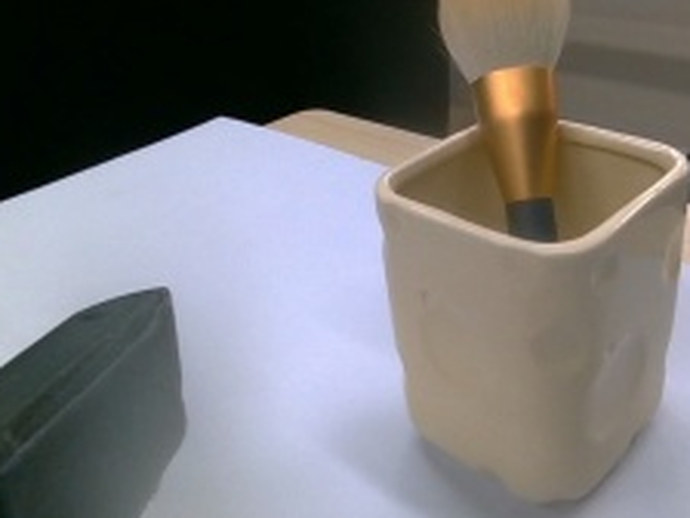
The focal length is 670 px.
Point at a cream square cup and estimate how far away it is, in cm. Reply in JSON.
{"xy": [534, 322], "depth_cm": 18.4}
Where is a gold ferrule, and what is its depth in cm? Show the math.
Position in the image: (515, 90)
Edge pixels: (510, 68), (532, 198)
Size in pixels = sqrt((532 - 510)**2 + (198 - 68)**2) = 132 px
Actual size ~ 4.5 cm
Depth = focal length * actual size / size in pixels = 670 * 4.5 / 132 = 22.8 cm
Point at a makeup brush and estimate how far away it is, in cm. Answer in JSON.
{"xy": [506, 7], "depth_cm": 22.2}
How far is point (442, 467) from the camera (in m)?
0.25
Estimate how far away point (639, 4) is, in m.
1.37
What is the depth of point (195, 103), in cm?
94.1
